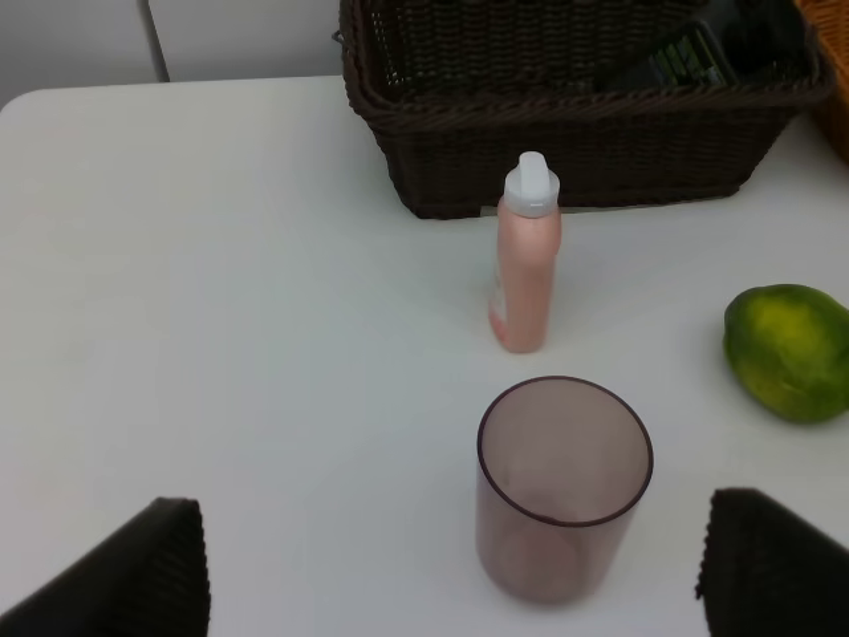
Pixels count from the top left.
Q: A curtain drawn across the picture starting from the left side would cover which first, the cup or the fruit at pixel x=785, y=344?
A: the cup
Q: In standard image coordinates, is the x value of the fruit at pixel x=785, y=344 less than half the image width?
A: no
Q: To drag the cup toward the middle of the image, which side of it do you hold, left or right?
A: left
